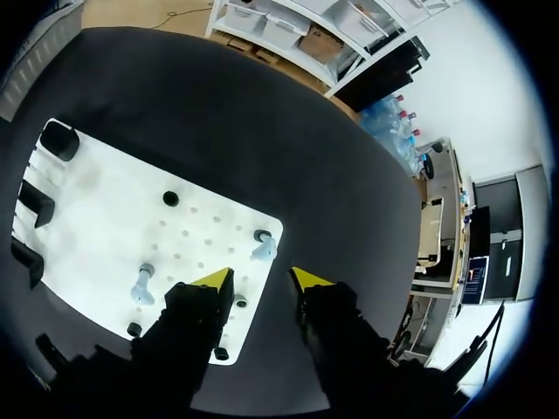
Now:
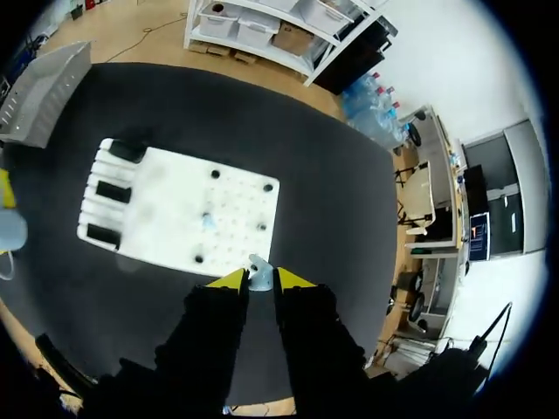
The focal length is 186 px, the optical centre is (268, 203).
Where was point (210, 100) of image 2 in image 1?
[196, 74]
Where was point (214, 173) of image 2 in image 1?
[169, 196]
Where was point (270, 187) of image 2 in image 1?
[266, 234]
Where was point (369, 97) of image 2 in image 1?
[391, 119]
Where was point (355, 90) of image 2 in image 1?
[377, 110]
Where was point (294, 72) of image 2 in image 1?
[317, 80]
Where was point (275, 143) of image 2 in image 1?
[288, 156]
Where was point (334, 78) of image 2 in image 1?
[356, 94]
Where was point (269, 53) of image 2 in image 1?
[293, 56]
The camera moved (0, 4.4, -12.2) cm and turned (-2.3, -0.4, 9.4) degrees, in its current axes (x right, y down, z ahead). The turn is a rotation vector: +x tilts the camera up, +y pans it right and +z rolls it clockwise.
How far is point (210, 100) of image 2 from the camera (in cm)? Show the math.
Same point in image 1: (196, 74)
Lens distortion: too large to triangulate
Estimated depth ≈ 27.0 cm
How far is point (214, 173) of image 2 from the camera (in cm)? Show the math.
Same point in image 1: (169, 196)
Lens distortion: too large to triangulate
Estimated depth ≈ 24.3 cm
